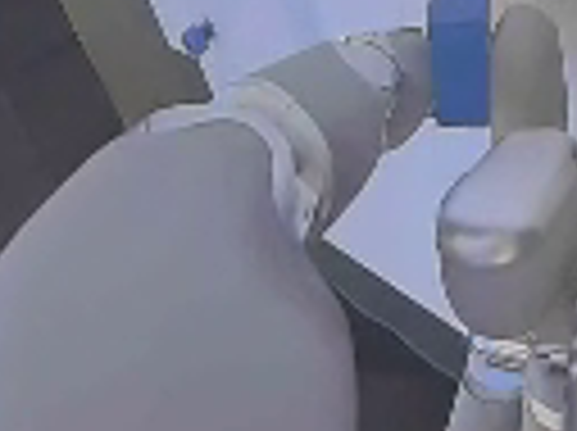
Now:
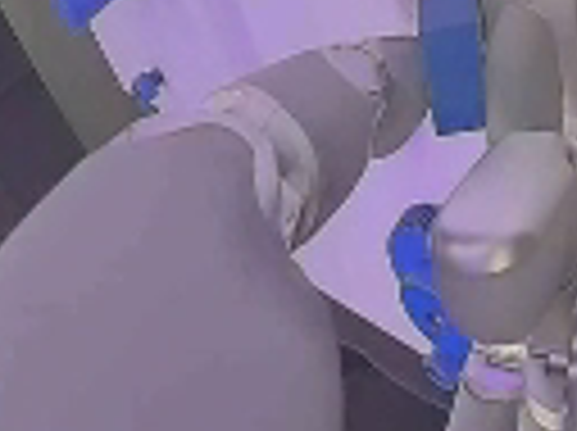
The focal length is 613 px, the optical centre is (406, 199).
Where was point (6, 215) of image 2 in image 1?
[35, 175]
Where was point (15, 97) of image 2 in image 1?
[51, 58]
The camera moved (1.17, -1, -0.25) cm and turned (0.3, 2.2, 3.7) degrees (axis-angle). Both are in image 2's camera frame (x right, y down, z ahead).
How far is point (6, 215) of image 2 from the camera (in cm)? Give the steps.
Same point in image 1: (35, 175)
Lens distortion: too large to triangulate
Depth by eye ~ 112.0 cm
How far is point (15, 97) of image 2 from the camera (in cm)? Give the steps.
Same point in image 1: (51, 58)
Lens distortion: too large to triangulate
Depth by eye ~ 107.9 cm
